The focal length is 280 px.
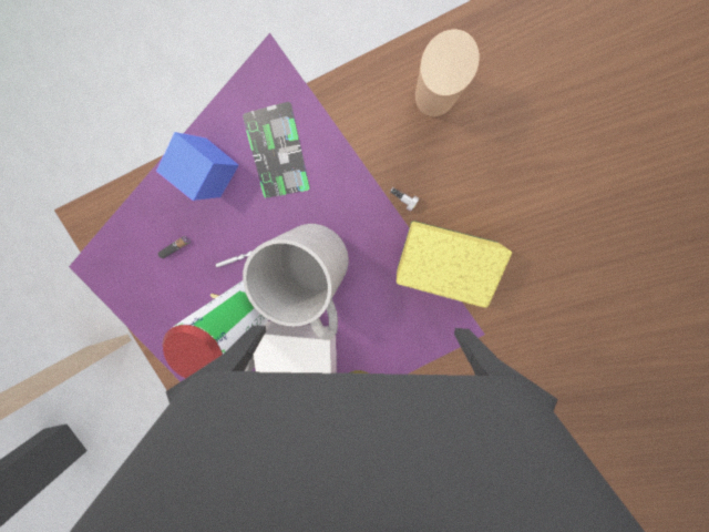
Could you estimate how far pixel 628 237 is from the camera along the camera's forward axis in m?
0.26

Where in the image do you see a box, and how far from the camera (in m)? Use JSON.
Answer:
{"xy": [295, 350], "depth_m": 0.327}

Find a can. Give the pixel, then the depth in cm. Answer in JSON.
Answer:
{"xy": [209, 331], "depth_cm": 21.5}

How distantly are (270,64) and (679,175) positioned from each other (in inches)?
15.20

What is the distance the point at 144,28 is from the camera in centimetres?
98.0

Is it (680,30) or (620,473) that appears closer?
(680,30)

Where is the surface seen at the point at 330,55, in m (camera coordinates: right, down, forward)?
(-0.079, -0.699, 0.917)

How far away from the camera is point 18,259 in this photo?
4.595ft

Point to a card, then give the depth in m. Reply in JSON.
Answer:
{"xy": [276, 150], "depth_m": 0.289}

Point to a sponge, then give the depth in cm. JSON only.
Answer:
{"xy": [451, 264], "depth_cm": 25.9}

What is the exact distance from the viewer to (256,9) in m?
0.91

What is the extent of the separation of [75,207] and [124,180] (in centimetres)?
8.8

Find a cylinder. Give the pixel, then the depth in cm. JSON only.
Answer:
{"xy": [445, 71], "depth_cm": 18.7}

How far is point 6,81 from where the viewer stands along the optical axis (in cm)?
112.1

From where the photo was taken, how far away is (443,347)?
1.080 ft

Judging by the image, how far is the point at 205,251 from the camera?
1.115 ft

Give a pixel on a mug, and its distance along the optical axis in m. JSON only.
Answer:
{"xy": [297, 277], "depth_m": 0.327}

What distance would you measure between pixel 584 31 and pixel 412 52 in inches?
5.38

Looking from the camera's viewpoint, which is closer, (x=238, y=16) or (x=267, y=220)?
(x=267, y=220)

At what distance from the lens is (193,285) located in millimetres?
358

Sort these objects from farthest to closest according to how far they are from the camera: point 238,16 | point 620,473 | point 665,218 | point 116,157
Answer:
point 116,157, point 238,16, point 620,473, point 665,218

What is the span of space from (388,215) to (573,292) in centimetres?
20.9

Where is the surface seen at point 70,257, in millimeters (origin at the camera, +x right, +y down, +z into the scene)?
(-1388, -41, 1344)
